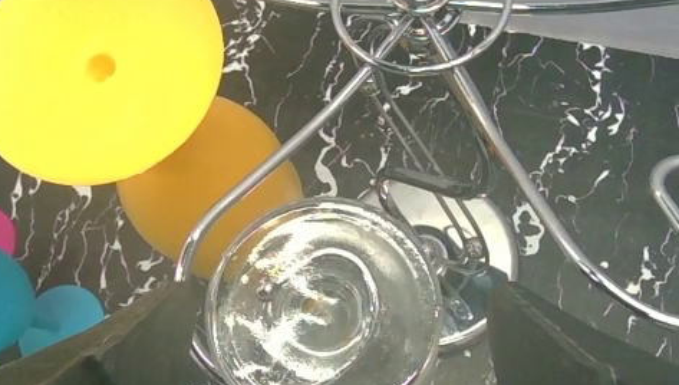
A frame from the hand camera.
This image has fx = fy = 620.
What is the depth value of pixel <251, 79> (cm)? 58.0 cm
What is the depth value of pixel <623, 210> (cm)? 48.6 cm
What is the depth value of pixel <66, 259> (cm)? 53.8 cm
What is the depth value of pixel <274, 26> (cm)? 59.8 cm
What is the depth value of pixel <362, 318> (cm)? 15.1 cm
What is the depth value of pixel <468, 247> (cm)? 47.1 cm
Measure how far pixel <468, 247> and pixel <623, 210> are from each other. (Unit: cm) 13.0 cm
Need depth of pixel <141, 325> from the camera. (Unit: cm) 11.4 cm
